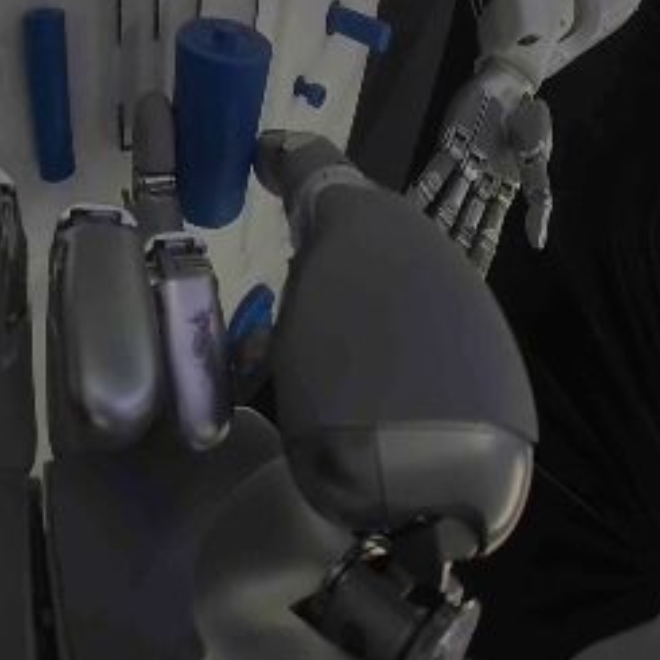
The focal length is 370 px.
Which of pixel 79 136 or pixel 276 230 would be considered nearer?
pixel 79 136

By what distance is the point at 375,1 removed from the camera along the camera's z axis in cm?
26.8

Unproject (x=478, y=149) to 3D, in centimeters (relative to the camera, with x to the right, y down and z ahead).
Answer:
(14.7, -12.6, 32.0)

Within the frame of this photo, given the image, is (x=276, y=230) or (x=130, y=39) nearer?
(x=130, y=39)

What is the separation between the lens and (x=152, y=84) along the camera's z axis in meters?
0.12

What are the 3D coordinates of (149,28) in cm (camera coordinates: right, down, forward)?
(-6.9, -9.5, 10.8)

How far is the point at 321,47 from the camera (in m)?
0.22

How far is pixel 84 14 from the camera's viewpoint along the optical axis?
0.273 ft

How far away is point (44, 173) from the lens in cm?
9.8

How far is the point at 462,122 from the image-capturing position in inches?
12.60

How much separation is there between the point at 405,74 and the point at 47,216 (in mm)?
460

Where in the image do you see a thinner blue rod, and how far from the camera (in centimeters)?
(49,90), 8.0 centimeters

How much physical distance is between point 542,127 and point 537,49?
89 millimetres

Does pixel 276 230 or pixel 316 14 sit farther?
pixel 276 230

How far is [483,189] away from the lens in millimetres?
325

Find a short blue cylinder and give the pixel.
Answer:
(214, 111)

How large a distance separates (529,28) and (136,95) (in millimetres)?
364

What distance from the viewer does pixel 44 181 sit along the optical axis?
106mm

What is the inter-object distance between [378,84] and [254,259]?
22.0 centimetres
